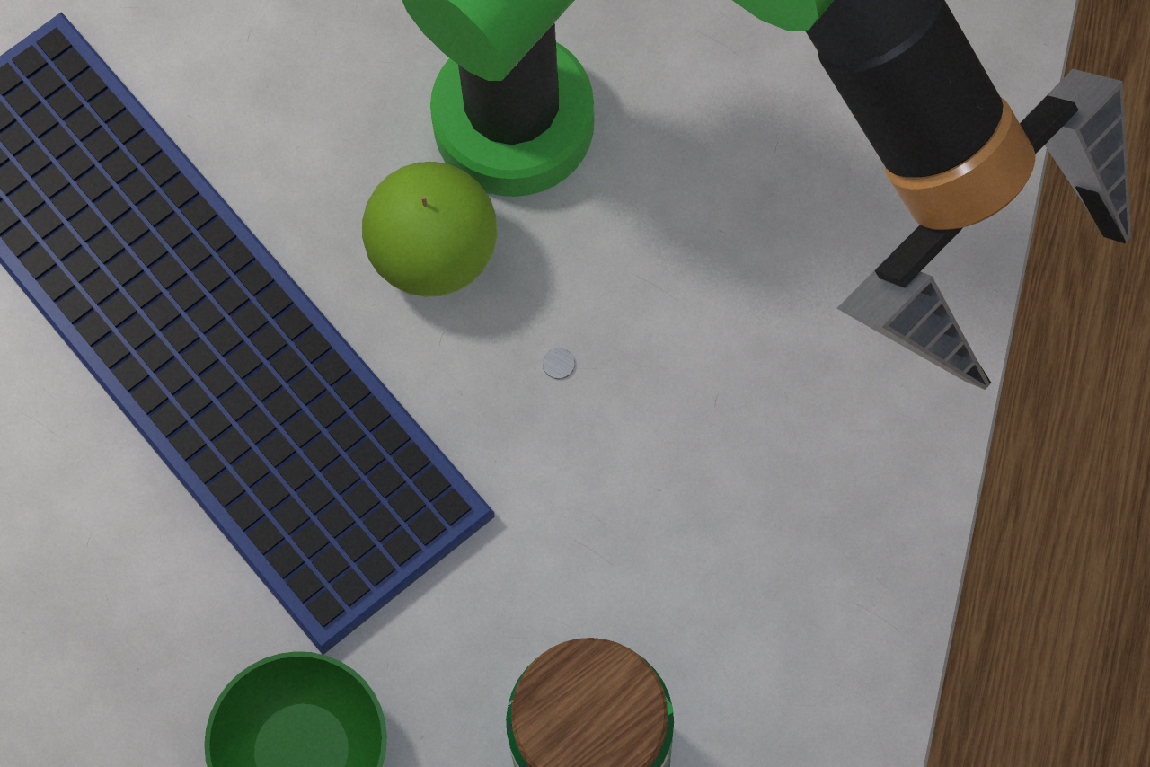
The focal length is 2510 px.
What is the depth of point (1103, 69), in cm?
247.6
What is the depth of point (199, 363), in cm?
151.1
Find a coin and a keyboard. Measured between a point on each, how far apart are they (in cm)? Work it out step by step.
Coin: pixel (558, 364), depth ≈ 152.2 cm
Keyboard: pixel (215, 347), depth ≈ 151.4 cm
Gap across the image ≈ 20.7 cm
Depth gap = 152.2 - 151.4 = 0.8 cm
Straight-line distance = √(gap across the image² + depth gap²) = √(20.7² + 0.8²) = 20.7 cm
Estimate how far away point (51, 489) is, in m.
1.504
